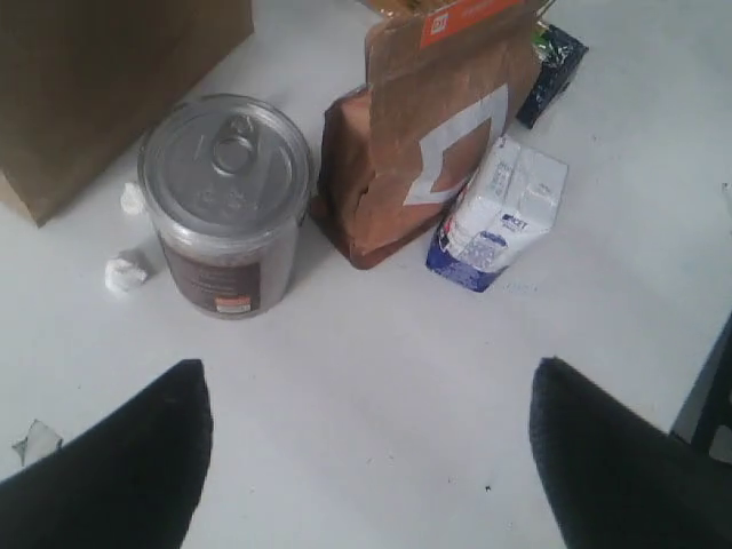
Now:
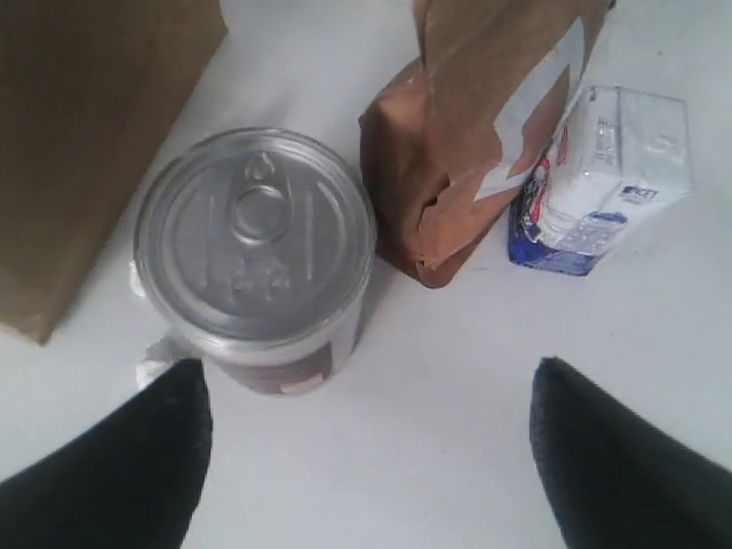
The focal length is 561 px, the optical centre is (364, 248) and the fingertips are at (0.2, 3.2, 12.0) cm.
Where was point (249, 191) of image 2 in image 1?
[230, 139]
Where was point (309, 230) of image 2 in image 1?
[265, 176]
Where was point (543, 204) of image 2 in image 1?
[453, 219]
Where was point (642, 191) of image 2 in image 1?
[516, 221]
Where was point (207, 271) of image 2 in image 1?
[185, 183]
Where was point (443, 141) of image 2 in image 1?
[374, 141]
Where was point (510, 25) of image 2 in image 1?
[445, 74]
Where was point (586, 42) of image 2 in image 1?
[509, 105]
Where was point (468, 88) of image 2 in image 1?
[402, 109]
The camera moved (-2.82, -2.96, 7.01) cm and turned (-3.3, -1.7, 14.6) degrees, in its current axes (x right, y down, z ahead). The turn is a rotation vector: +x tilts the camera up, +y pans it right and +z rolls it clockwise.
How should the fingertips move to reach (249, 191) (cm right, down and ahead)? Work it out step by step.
In image 1: (230, 139)
Lens distortion: small
With the camera's turn undone = (230, 139) rotated by (3.3, 1.7, -14.6) degrees = (219, 142)
Shift in y = 142 - 191 = -49 px
Pixels from centre = 142 - 248 = -106 px
Depth = (focal length * move down - pixels from centre * move ahead) / shift = (561 * (-2.96) - (-106) * 7.01) / (-49) = (-1660.56 - (-743.06)) / (-49) = -917.5 / (-49) = 18.7 cm
Right of the camera = (x - centre x) * depth / focal length = (249 - 364) * 18.7 / 561 = -3.8 cm
Down from the camera = (y - centre y) * depth / focal length = (191 - 248) * 18.7 / 561 = -1.9 cm
Offset = (right, down, depth) - fingertips = (-3.8, -1.9, 18.7) - (0.2, 3.2, 12.0) = (-4.0, -5.1, 6.7) cm
Between the fingers? no
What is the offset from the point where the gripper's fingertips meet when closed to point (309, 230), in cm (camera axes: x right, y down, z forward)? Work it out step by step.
In image 1: (265, 176)
Lens distortion: small
With the camera's turn undone = (265, 176) rotated by (3.3, 1.7, -14.6) degrees = (262, 169)
Shift in y = 169 - 230 = -61 px
Pixels from centre = 169 - 248 = -79 px
Depth = (focal length * move down - pixels from centre * move ahead) / shift = (561 * (-2.96) - (-79) * 7.01) / (-61) = (-1660.56 - (-553.79)) / (-61) = -1106.77 / (-61) = 18.1 cm
Right of the camera = (x - centre x) * depth / focal length = (309 - 364) * 18.1 / 561 = -1.8 cm
Down from the camera = (y - centre y) * depth / focal length = (230 - 248) * 18.1 / 561 = -0.6 cm
Offset = (right, down, depth) - fingertips = (-1.8, -0.6, 18.1) - (0.2, 3.2, 12.0) = (-2.0, -3.8, 6.1) cm
Between the fingers? no
